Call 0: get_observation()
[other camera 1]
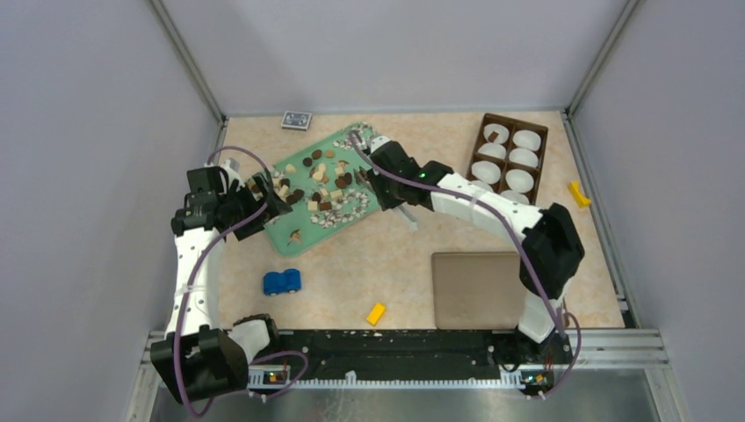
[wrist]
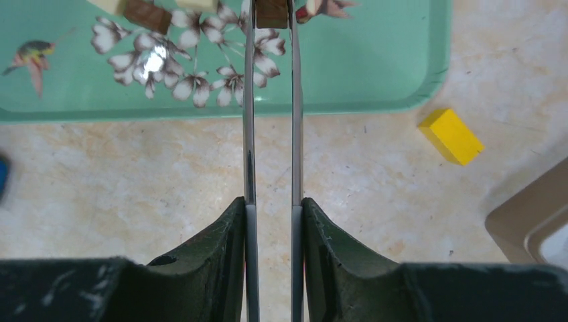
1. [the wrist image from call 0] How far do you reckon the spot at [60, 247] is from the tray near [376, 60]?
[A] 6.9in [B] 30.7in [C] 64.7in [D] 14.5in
D
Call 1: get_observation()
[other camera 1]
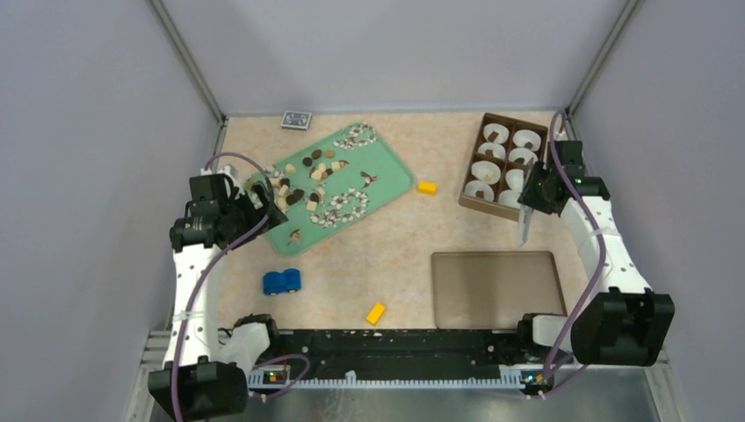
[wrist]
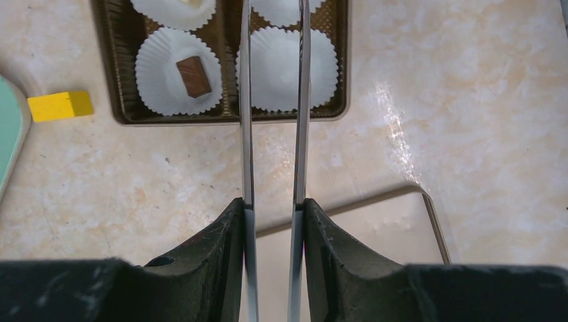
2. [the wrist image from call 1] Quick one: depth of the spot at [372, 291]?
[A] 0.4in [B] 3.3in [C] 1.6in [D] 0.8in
C
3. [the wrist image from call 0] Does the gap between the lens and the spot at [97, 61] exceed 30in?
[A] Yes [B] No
B
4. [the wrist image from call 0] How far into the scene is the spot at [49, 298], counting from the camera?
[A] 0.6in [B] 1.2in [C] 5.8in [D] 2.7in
B
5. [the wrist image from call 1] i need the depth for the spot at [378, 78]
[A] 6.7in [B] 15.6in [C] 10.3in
C
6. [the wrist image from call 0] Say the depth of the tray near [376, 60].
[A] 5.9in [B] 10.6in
B
